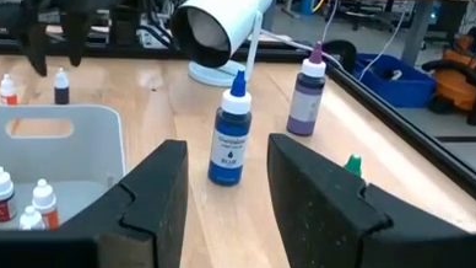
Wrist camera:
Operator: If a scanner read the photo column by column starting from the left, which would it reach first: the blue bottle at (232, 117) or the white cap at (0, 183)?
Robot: the white cap
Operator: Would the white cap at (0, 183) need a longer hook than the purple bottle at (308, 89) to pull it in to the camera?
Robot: no
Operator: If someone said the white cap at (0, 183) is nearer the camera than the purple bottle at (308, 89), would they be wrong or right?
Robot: right
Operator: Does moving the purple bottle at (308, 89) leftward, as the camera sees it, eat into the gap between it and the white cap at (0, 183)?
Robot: yes
